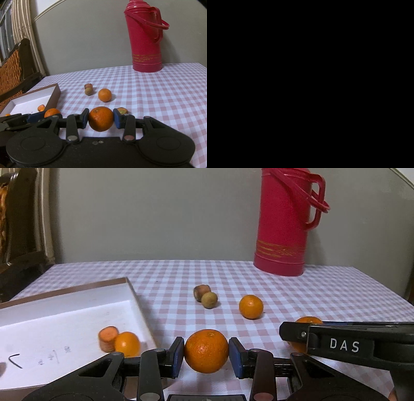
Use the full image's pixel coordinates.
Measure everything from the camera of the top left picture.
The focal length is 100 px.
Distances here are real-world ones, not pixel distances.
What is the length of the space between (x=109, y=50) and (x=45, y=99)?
421 mm

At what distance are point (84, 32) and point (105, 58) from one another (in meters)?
0.21

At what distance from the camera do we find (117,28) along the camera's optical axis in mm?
451

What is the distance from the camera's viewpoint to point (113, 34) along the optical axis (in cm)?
47.5

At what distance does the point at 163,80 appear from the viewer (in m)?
0.29

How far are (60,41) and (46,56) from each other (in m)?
0.20

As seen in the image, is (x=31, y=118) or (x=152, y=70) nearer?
(x=31, y=118)

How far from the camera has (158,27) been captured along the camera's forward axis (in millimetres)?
244

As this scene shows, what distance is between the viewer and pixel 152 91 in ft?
0.84

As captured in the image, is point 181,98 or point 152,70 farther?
point 152,70

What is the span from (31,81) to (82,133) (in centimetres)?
66.2

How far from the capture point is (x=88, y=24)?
479 millimetres

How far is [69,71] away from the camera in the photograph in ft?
2.23

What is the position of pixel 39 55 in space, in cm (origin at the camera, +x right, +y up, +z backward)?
(-51.9, 26.2, -65.7)

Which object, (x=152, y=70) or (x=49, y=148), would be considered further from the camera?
(x=152, y=70)

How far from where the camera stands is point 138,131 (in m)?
0.15

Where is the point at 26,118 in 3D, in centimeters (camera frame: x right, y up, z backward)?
(-14.7, -6.2, -13.9)
